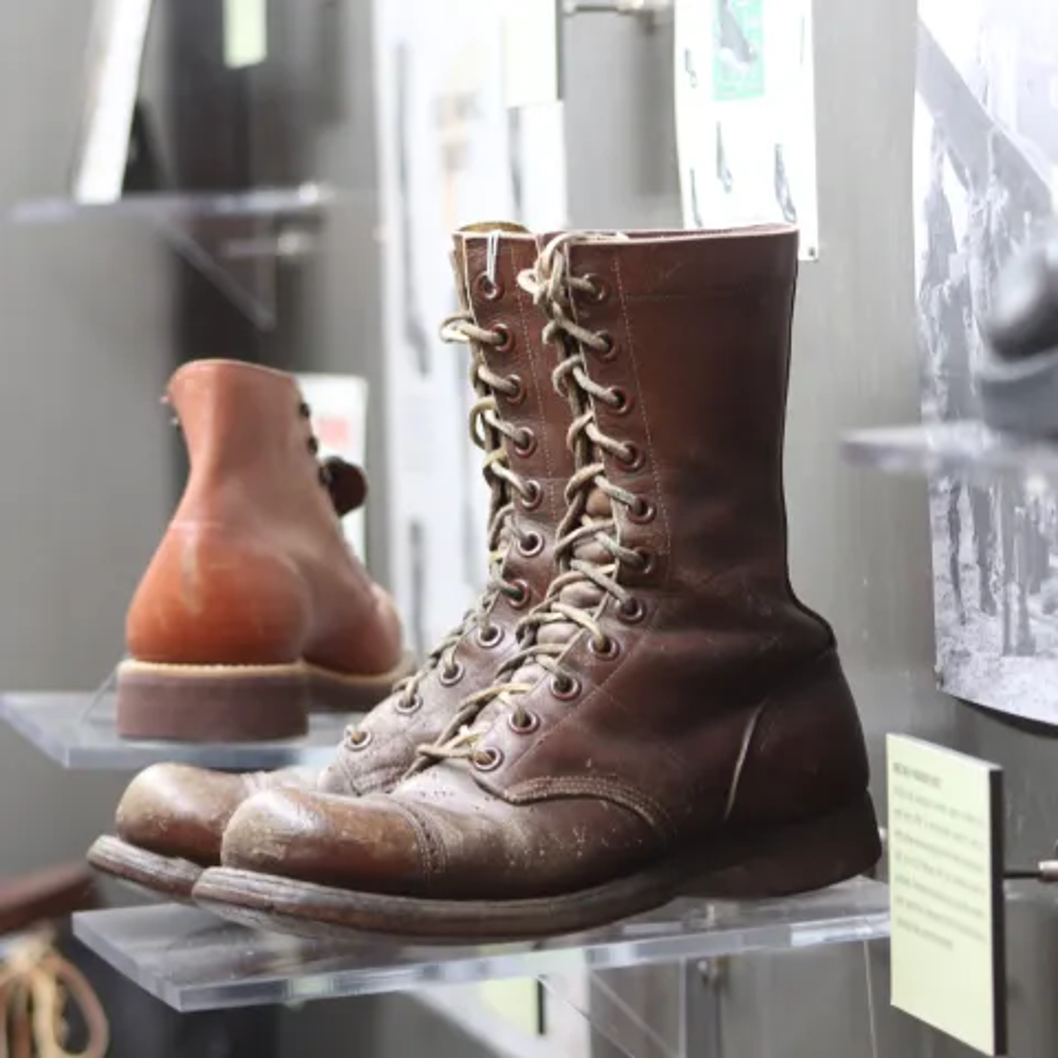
Q: Estimate the camera's range to the pair of leather boot @ (596, 664). Reply in plain English.
A: 1.36 m from the camera.
Q: From the camera, how far is the display stand @ (386, 966)? Reply in plain English.
A: 1.33 m, roughly.
Q: Quick one: depth of the boot toe cap @ (325, 840)? Reply in plain English.
A: Somewhere near 1.30 m.
Q: From where this photo was taken, how far away is pixel (966, 706)? Reply in plain English.
A: Approximately 1.44 m.
Q: Is the distance from the camera to pixel (715, 267) smaller than the distance from the camera to pixel (331, 679)?
A: Yes
Q: Compute the depth of pixel (419, 787) in camera coordinates. Reply in plain English.
A: Pixel (419, 787) sits about 1.35 m away.
Q: Now find how far the display stand @ (386, 966) is from the boot toe cap @ (325, 840). Reply in plain English.
A: approx 0.06 m
